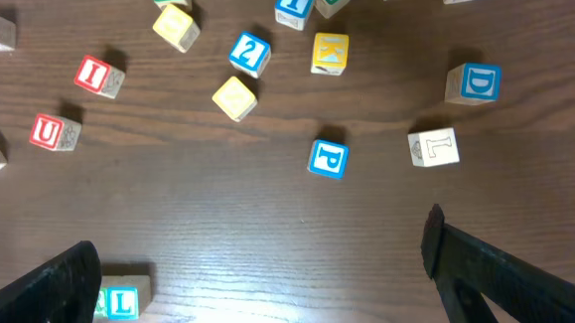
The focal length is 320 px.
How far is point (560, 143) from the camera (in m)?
0.30
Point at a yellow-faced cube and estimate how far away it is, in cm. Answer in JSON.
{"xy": [233, 97], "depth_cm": 30.1}
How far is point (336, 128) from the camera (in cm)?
32.1
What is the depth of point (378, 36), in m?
0.32
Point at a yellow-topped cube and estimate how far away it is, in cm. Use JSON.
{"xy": [331, 44], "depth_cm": 29.3}
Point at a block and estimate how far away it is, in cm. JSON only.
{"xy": [295, 1], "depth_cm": 29.8}
